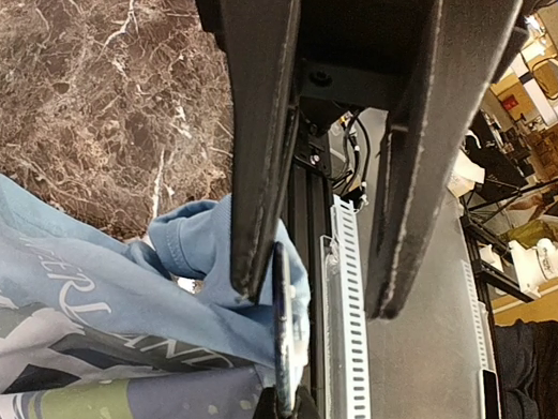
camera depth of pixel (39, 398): 0.101 m
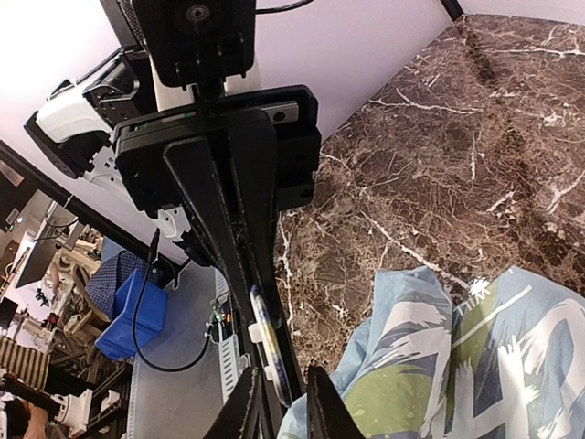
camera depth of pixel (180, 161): 0.121 m
